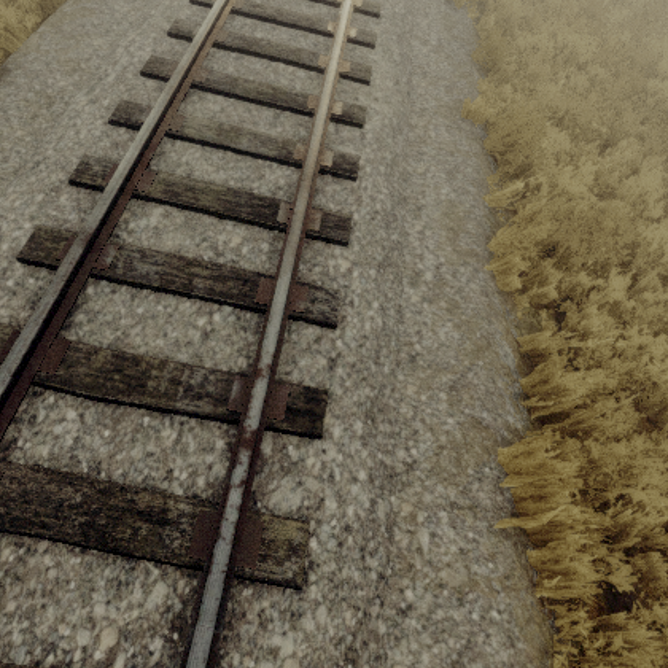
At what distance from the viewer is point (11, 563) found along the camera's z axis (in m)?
2.55

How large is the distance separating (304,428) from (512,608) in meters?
1.77

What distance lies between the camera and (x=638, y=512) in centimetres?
395

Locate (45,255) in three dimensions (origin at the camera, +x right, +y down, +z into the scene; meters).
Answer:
(-2.23, -0.59, 3.88)

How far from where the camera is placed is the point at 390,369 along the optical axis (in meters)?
4.08

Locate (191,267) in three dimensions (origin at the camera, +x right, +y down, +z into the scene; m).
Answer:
(-1.15, -0.51, 4.10)

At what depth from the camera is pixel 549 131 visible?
24.4 feet

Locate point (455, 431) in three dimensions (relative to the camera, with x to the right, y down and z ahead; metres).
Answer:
(0.92, 0.76, 3.89)

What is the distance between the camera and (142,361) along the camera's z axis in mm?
3462

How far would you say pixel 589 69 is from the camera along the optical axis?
9.18 meters

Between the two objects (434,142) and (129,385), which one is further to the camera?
(434,142)

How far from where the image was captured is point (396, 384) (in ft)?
13.3

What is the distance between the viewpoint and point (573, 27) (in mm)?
9482

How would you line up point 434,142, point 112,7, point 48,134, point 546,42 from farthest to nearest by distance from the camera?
point 546,42, point 112,7, point 434,142, point 48,134

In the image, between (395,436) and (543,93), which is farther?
(543,93)

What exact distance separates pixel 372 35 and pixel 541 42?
332 centimetres

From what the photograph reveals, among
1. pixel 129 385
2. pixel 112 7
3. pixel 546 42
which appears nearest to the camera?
pixel 129 385

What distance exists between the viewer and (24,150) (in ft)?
16.0

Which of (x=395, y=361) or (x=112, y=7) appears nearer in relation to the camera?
(x=395, y=361)

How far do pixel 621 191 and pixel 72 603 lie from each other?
770 cm

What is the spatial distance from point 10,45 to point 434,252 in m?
5.91

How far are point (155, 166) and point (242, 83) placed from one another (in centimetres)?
177

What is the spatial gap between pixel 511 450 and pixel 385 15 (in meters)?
6.98
